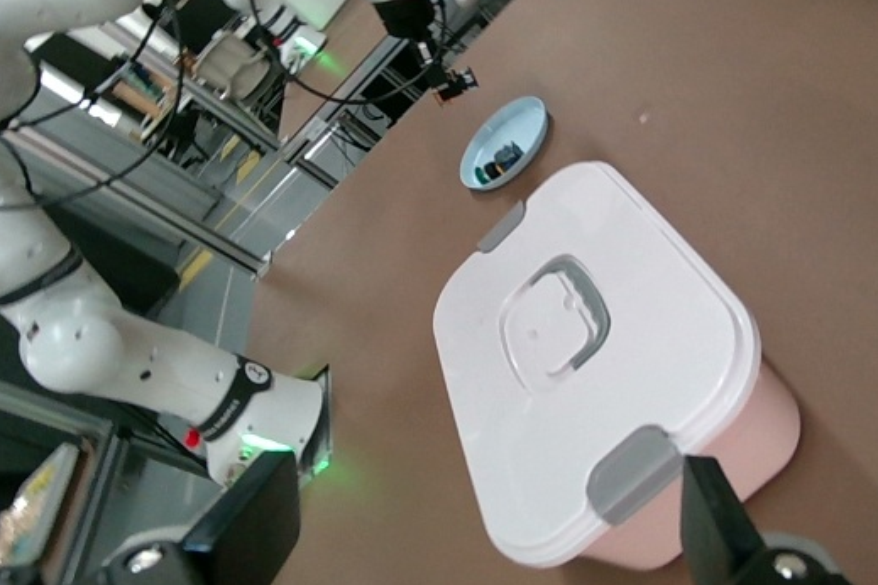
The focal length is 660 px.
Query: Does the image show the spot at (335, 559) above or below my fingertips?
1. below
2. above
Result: 1. below
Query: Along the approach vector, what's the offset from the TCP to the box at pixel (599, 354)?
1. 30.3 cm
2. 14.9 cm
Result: 1. 30.3 cm
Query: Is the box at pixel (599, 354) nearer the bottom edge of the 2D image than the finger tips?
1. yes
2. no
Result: 2. no
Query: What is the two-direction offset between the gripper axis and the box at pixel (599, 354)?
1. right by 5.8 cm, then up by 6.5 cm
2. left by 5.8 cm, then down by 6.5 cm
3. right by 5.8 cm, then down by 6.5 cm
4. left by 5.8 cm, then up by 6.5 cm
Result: 3. right by 5.8 cm, then down by 6.5 cm
